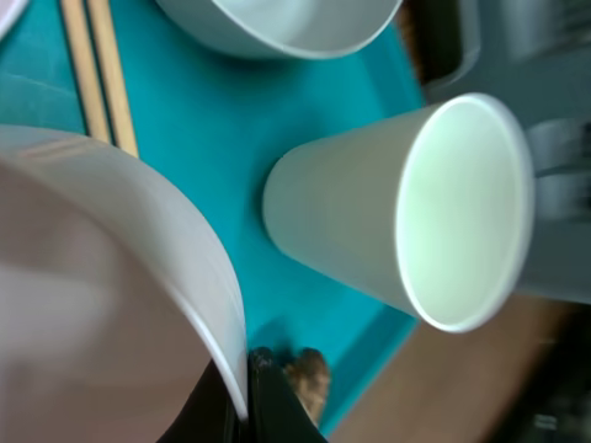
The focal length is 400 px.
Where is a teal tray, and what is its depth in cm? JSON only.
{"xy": [225, 111], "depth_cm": 17.5}
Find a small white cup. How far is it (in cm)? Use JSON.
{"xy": [398, 198], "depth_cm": 11.3}
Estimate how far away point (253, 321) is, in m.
0.19
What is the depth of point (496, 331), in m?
0.32
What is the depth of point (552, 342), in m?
0.37
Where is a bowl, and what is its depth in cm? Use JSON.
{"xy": [313, 30], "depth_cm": 17.7}
